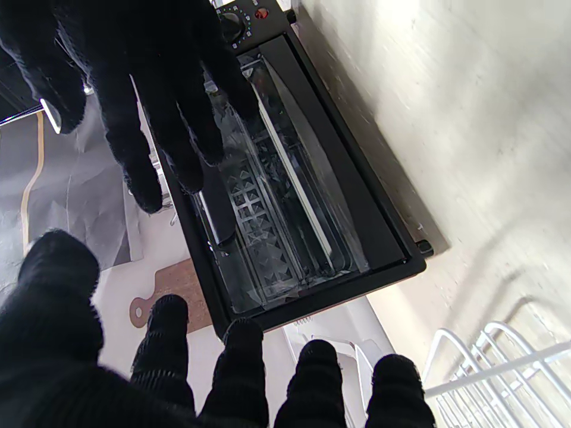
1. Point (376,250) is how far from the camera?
about 27.2 centimetres
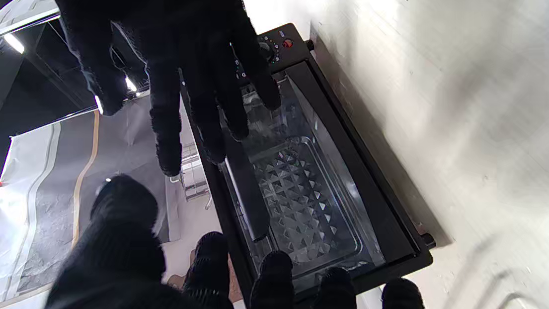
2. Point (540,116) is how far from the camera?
about 13.5 centimetres
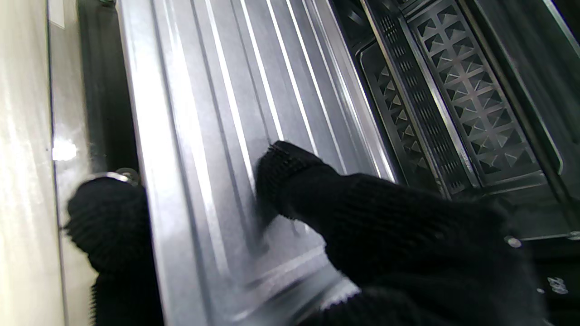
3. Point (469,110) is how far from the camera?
about 25.6 centimetres
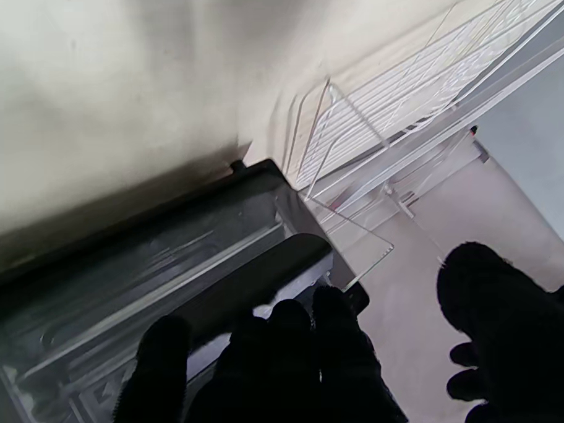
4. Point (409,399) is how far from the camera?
about 65.5 centimetres
